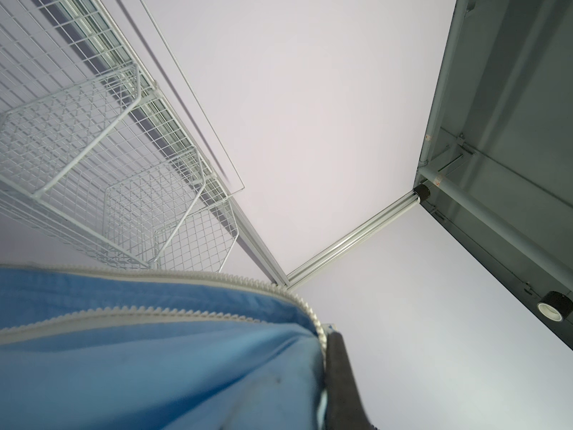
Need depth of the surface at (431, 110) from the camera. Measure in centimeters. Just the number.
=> 59.9
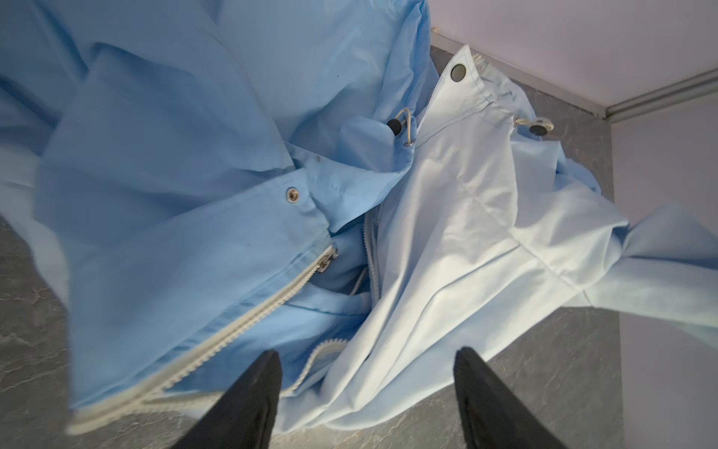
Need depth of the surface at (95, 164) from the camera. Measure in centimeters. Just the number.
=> 12.5
